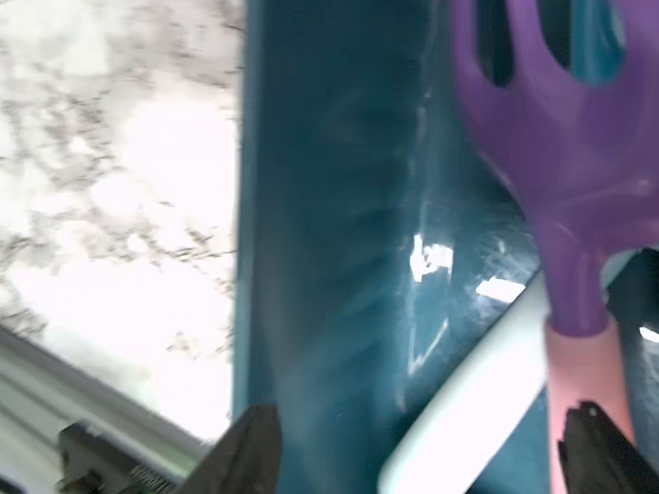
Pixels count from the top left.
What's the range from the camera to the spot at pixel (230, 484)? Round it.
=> 3in.
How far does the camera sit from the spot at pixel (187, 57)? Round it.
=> 9in.
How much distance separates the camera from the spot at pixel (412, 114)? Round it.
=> 6in.
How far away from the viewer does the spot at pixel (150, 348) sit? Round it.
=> 12in.
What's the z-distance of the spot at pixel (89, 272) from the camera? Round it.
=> 13in.
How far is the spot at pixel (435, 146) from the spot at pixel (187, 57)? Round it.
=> 5in.
